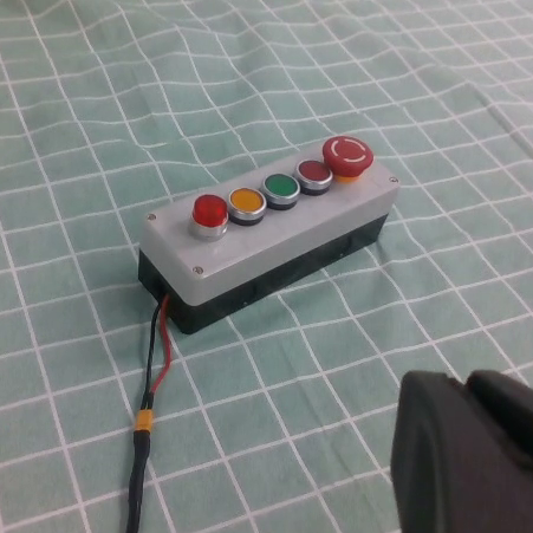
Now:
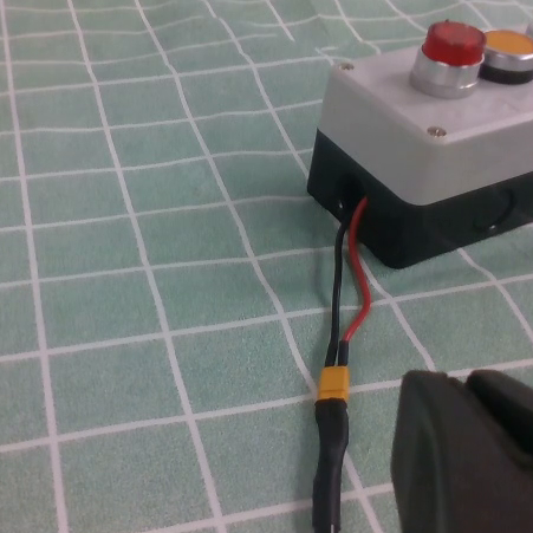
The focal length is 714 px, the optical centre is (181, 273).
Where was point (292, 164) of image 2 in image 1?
[129, 256]
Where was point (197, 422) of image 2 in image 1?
[69, 449]
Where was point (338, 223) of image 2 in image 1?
[156, 303]
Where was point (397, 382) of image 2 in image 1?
[180, 412]
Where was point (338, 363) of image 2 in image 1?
[147, 407]
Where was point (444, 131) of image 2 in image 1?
[202, 270]
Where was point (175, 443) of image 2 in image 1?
[57, 464]
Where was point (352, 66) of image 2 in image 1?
[155, 216]
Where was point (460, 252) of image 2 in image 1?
[227, 318]
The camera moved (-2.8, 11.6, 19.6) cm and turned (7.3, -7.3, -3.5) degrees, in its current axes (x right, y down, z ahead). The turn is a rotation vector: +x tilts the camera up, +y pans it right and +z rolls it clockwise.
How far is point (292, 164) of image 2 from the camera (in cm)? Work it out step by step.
Match in image 1: (129, 256)
Lens distortion: small
Without the rotation = (129, 256) rotated by (-7.3, 7.3, 3.5) degrees = (218, 347)
Shift in y = 347 - 164 = 183 px
Pixels from centre = 347 - 273 = 74 px
Depth = (focal length * move down - pixels from centre * move ahead) / shift = (714 * 11.6 - 74 * 19.6) / 183 = (8282.4 - 1450.4) / 183 = 6832 / 183 = 37.3 cm
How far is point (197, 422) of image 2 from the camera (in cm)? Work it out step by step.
Match in image 1: (69, 449)
Lens distortion: small
Without the rotation = (69, 449) rotated by (-7.3, 7.3, 3.5) degrees = (145, 542)
Shift in y = 542 - 422 = 120 px
Pixels from centre = 542 - 273 = 269 px
Depth = (focal length * move down - pixels from centre * move ahead) / shift = (714 * 11.6 - 269 * 19.6) / 120 = (8282.4 - 5272.4) / 120 = 3010 / 120 = 25.1 cm
